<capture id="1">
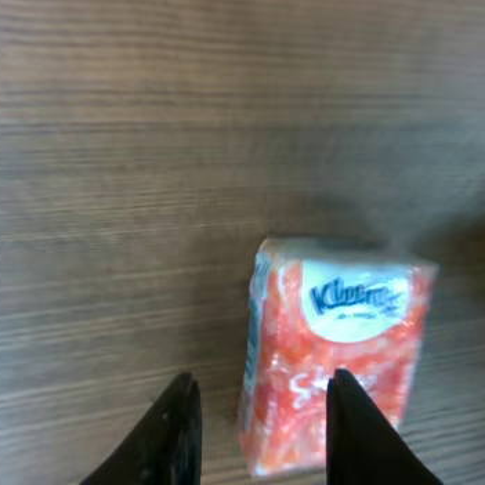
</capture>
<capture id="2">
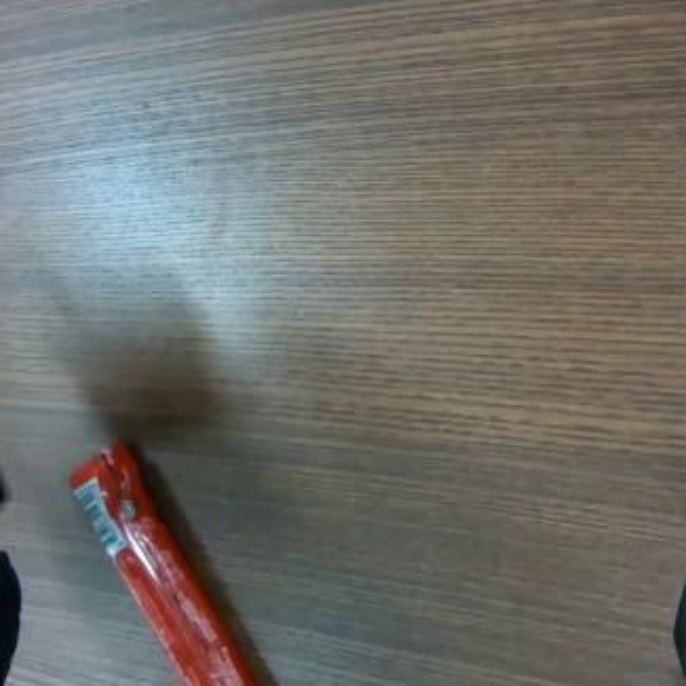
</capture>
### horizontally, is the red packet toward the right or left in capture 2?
left

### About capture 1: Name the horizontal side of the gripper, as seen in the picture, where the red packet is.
right

